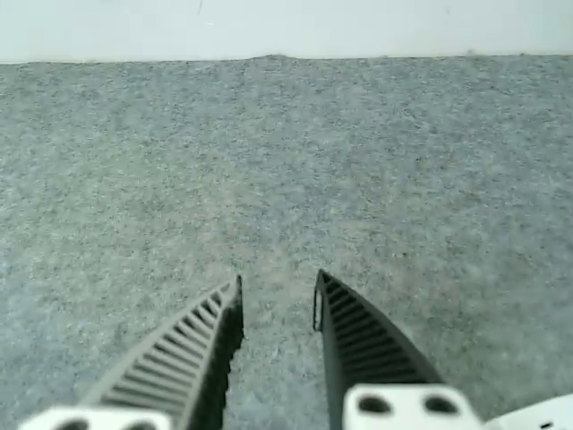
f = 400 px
[INFO] the surface at (x=363, y=20) distance to camera: 363 mm
[INFO] camera-to-surface at (x=346, y=67) distance: 379 mm
[INFO] the surface at (x=94, y=194) z distance from camera: 308 mm
[INFO] the surface at (x=279, y=396) depth estimate: 214 mm
[INFO] lens-to-surface at (x=134, y=249) distance: 276 mm
[INFO] the surface at (x=372, y=353) distance to camera: 92 mm
[INFO] camera depth of the surface at (x=213, y=40): 395 mm
[INFO] estimated 3D distance, the surface at (x=363, y=20) to the surface at (x=346, y=67): 42 mm
